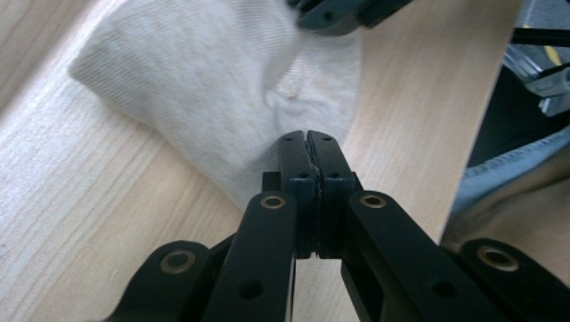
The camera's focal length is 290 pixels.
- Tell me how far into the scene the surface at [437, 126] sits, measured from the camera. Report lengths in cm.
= 14.5
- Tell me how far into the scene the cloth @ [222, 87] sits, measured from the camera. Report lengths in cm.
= 9.2
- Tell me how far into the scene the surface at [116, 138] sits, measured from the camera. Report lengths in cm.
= 10.1
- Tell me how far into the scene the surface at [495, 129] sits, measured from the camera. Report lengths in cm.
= 25.1
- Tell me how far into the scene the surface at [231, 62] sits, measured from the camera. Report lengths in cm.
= 9.2
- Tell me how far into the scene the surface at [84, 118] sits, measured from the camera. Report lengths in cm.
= 9.9
